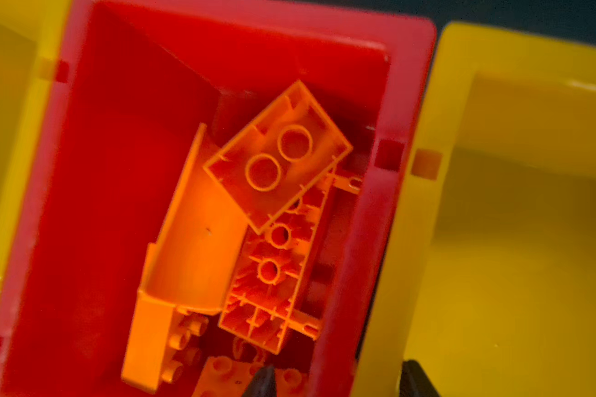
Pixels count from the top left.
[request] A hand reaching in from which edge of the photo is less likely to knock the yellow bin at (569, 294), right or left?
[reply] Left.
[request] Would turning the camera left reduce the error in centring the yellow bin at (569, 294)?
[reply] No.
